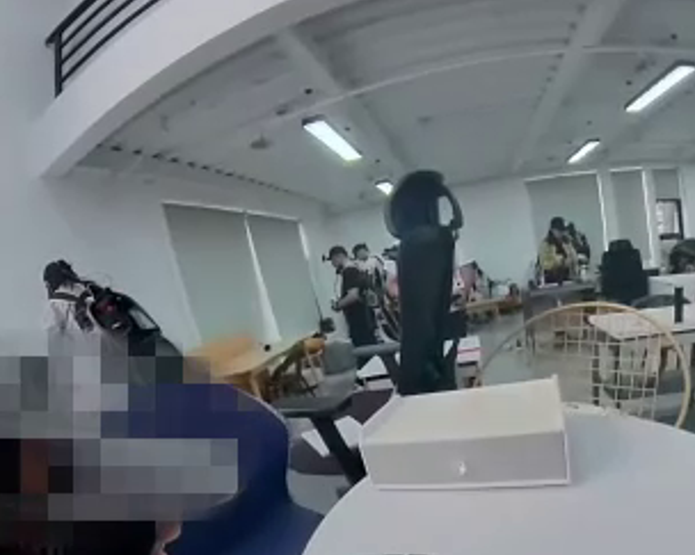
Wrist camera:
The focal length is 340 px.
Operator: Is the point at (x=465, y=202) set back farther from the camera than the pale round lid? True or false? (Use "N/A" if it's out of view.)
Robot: N/A
Operator: Locate a flat white box and estimate the distance from the camera (cm). (Use "N/A" if it's out of view.)
Robot: (x=469, y=430), 33 cm
Operator: Of the point at (x=510, y=126) and the point at (x=344, y=147), which sits deeper in the scene?
Robot: the point at (x=510, y=126)
Operator: So how far away from us is the point at (x=129, y=293) in this picture? A rough figure will do.
Robot: 291 cm
